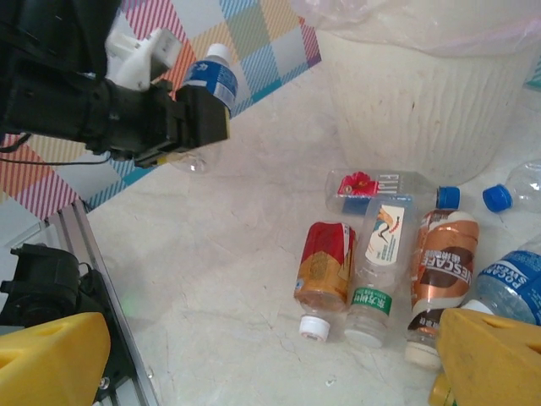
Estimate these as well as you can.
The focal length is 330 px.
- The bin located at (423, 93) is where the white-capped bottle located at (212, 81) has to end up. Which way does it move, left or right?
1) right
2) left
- 1) right
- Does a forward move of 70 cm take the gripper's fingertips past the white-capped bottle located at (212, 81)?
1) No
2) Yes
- 2) Yes
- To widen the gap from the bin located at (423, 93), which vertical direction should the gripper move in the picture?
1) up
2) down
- 2) down
